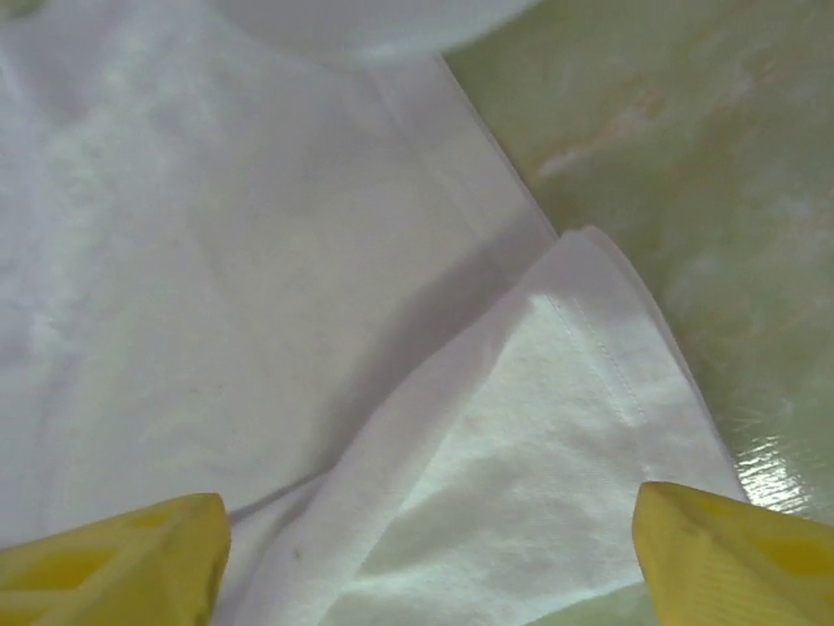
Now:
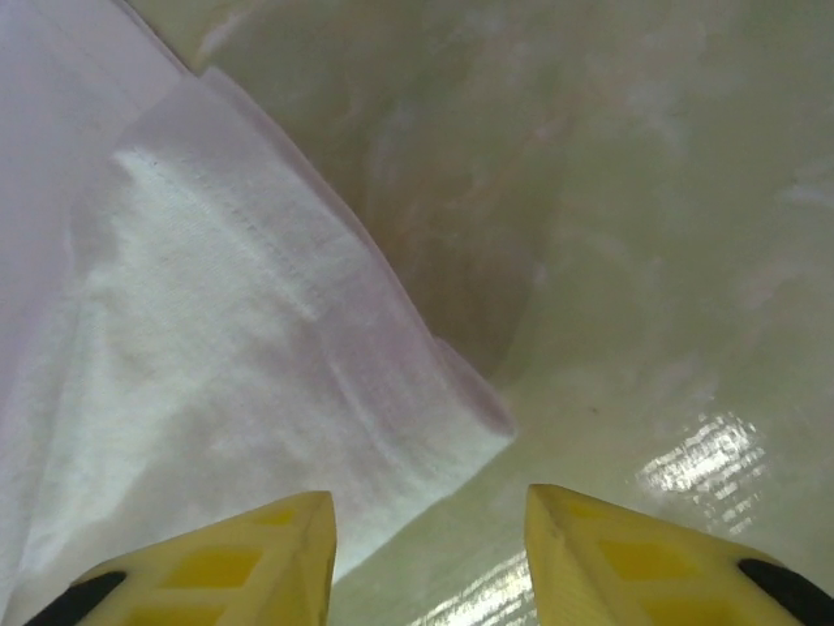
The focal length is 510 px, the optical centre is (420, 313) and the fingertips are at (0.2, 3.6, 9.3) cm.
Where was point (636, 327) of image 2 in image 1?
out of view
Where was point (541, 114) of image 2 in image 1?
[824, 288]
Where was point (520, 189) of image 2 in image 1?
[789, 342]
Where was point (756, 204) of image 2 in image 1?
out of view
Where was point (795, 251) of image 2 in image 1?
out of view
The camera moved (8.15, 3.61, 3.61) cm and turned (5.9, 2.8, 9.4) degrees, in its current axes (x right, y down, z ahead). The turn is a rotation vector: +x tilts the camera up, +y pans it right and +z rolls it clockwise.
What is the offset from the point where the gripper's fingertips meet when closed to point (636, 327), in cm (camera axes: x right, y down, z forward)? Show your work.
Match in image 1: out of view, so can't triangulate
Depth by eye ≈ 11.8 cm
Right of the camera = (x - centre x) * depth / focal length = (636 - 420) * 11.8 / 510 = 5.0 cm
Down from the camera = (y - centre y) * depth / focal length = (327 - 313) * 11.8 / 510 = 0.3 cm
Offset = (right, down, depth) - fingertips = (5.0, 0.3, 11.8) - (0.2, 3.6, 9.3) = (4.8, -3.3, 2.5) cm
Is that point where the fingertips would close? no
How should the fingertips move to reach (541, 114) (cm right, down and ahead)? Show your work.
Match in image 1: (824, 288)
Lens distortion: small
With the camera's turn undone = (824, 288) rotated by (-5.9, -2.8, -9.4) degrees = (778, 279)
Disparity in x = 778 - 541 = 237 px
Pixels from centre = 778 - 420 = 358 px
Depth = (focal length * move right - pixels from centre * move ahead) / disparity = (510 * 8.15 - 358 * 3.61) / 237 = (4156.5 - 1292.38) / 237 = 2864.12 / 237 = 12.1 cm
Right of the camera = (x - centre x) * depth / focal length = (541 - 420) * 12.1 / 510 = 2.9 cm
Down from the camera = (y - centre y) * depth / focal length = (114 - 313) * 12.1 / 510 = -4.7 cm
Offset = (right, down, depth) - fingertips = (2.9, -4.7, 12.1) - (0.2, 3.6, 9.3) = (2.7, -8.3, 2.8) cm
Is that point where the fingertips would close? no
